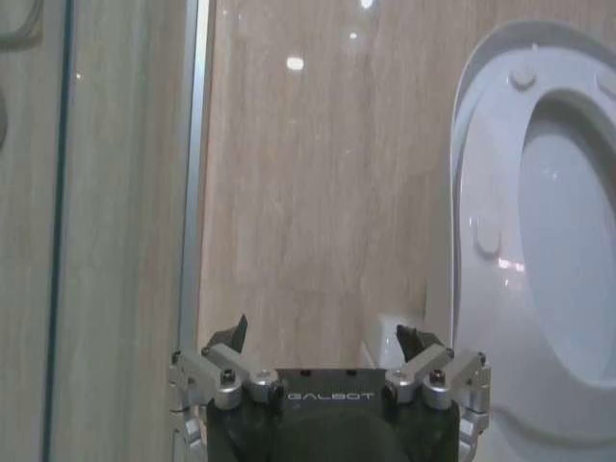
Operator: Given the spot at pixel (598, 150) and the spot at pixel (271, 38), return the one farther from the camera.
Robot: the spot at pixel (271, 38)
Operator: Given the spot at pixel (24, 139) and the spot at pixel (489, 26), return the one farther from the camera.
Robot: the spot at pixel (489, 26)
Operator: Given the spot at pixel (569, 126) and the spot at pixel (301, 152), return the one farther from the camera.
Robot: the spot at pixel (301, 152)
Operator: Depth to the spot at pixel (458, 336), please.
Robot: roughly 35.9 cm
